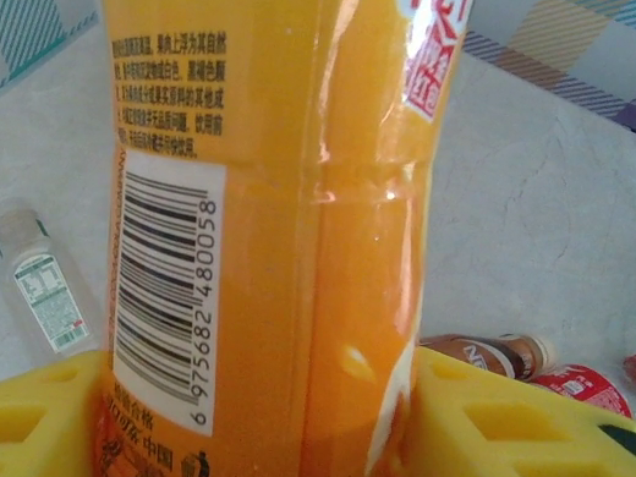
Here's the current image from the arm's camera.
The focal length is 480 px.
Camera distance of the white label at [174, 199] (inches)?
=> roughly 2.3 in
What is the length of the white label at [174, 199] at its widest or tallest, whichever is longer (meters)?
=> roughly 0.033 m
